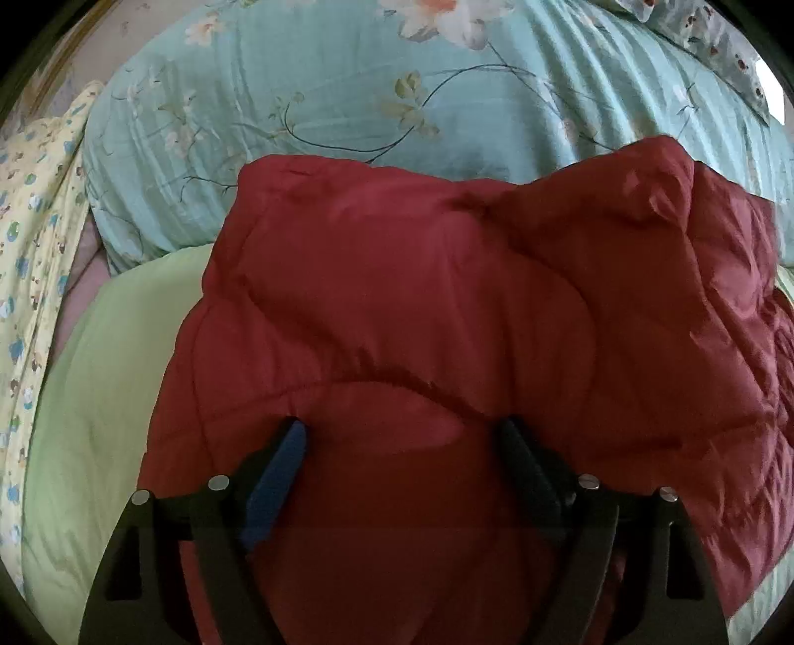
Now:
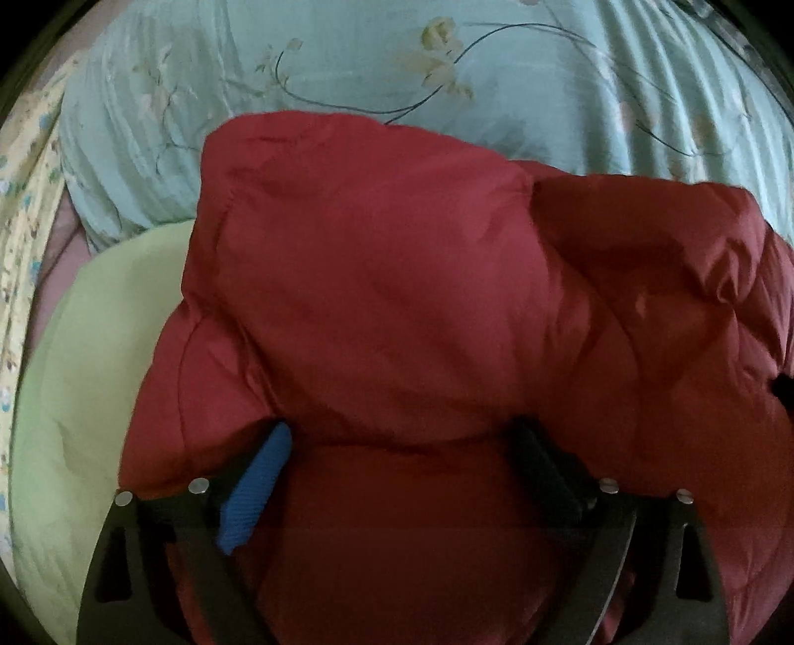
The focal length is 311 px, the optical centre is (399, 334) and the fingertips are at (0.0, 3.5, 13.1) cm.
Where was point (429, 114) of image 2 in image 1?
[405, 150]
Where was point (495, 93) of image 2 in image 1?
[456, 128]
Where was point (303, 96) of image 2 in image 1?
[307, 139]
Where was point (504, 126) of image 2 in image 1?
[466, 154]
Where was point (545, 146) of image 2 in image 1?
[501, 166]
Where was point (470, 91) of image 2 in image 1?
[436, 128]
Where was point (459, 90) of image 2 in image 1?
[428, 128]
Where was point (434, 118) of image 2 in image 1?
[410, 153]
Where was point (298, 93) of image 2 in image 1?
[303, 137]
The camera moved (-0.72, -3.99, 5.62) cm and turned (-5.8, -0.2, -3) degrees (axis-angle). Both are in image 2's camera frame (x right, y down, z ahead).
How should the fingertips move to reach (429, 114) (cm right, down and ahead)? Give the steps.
Same point in image 1: (405, 150)
Lens distortion: too large to triangulate
Depth by eye ≈ 20.7 cm
Right of the camera ≈ 2.4 cm
Down from the camera ≈ -18.1 cm
From the fingertips = (right, down, depth) - fingertips = (2.4, -18.1, 20.7) - (0.0, 3.5, 13.1) = (2.4, -21.6, 7.6) cm
Between the fingers? no
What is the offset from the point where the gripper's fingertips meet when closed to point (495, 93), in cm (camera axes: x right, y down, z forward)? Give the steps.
Same point in image 1: (456, 128)
Lens distortion: too large to triangulate
Depth by eye ≈ 19.0 cm
Right of the camera ≈ 7.9 cm
Down from the camera ≈ -20.0 cm
From the fingertips = (right, down, depth) - fingertips = (7.9, -20.0, 19.0) - (0.0, 3.5, 13.1) = (7.9, -23.5, 5.9) cm
Between the fingers? no
